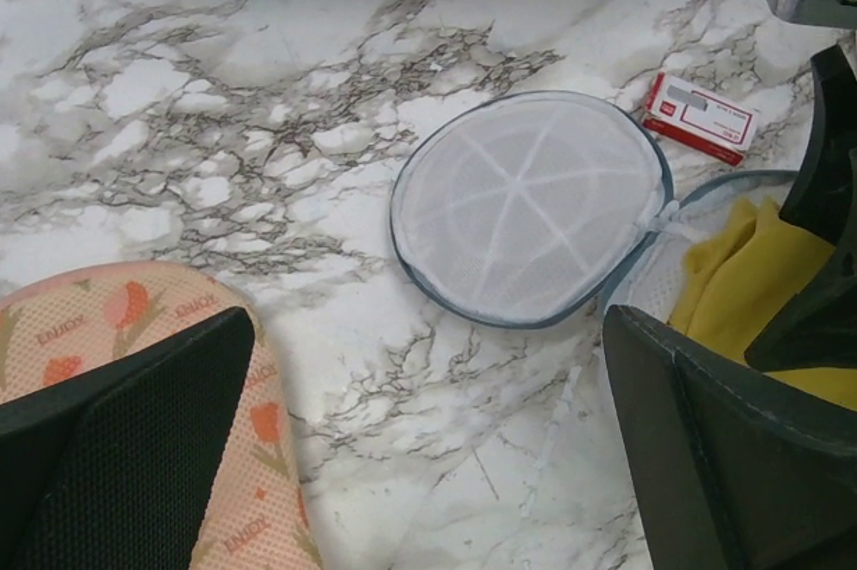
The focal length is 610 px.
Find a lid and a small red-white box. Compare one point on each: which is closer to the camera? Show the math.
Lid: at (534, 186), depth ≈ 34.2 cm
Small red-white box: at (694, 117), depth ≈ 39.8 cm
Compare the depths: 34.2 < 39.8
Closer to the camera: lid
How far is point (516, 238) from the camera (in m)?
0.334
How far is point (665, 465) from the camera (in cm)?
11.1
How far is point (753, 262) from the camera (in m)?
0.263
